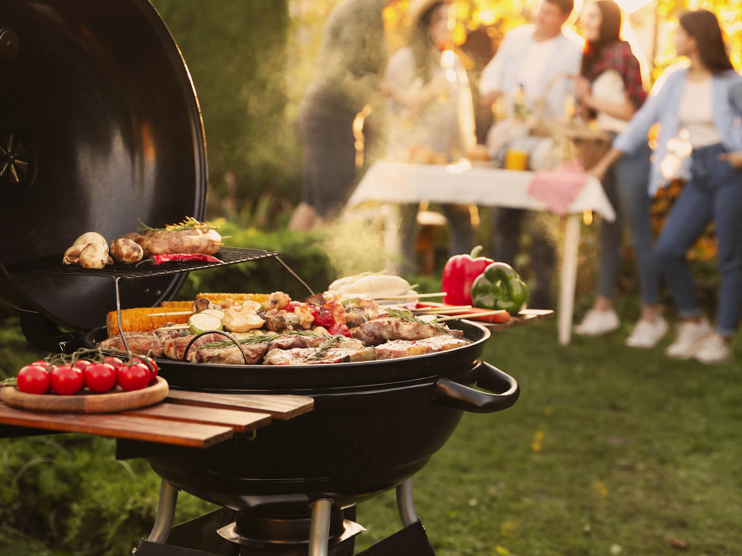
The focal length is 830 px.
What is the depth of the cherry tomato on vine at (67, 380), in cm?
142.3
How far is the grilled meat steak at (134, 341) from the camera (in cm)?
176.5
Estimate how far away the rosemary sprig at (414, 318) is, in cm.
210.0
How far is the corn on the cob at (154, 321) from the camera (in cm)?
195.6
